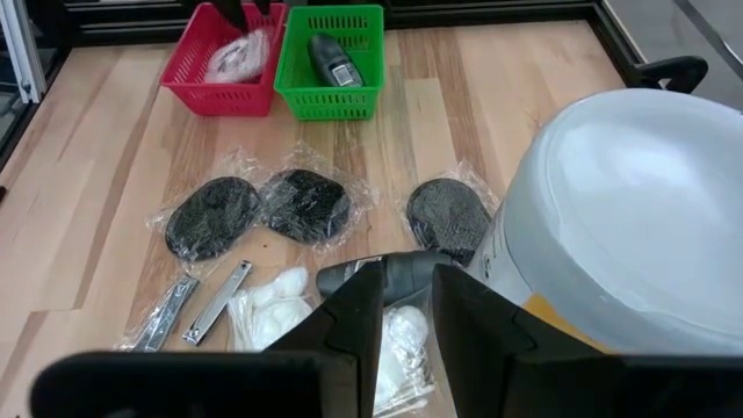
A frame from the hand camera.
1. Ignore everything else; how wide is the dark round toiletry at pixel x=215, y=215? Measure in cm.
9.6 centimeters
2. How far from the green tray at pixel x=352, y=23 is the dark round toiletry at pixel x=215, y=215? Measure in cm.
28.8 centimeters
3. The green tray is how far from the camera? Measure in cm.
46.6 centimeters
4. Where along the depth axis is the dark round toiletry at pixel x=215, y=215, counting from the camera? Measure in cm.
36.4 centimeters
